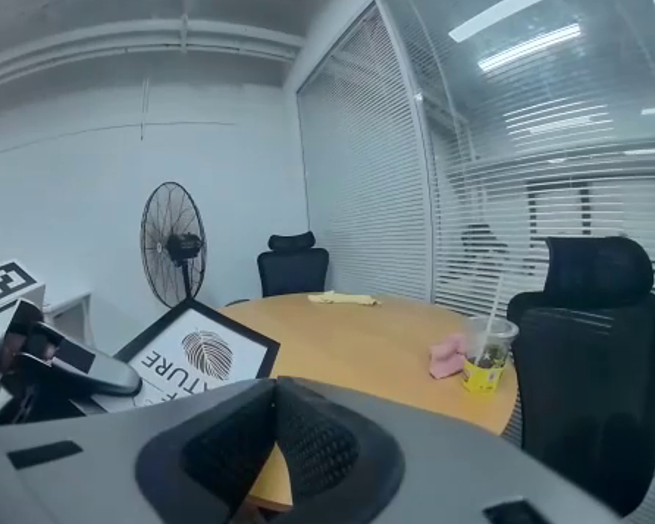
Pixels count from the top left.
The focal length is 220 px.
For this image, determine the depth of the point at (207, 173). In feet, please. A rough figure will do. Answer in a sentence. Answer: The point at (207, 173) is at a depth of 5 feet.
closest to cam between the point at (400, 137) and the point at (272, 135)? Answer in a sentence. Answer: Between the point at (400, 137) and the point at (272, 135), the one that comes first in depth is the point at (400, 137).
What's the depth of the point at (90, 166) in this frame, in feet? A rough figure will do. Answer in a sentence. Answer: The point at (90, 166) is at a depth of 4 feet.
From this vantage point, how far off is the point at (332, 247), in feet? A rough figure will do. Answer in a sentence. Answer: The range from the camera to the point at (332, 247) is 5 feet.
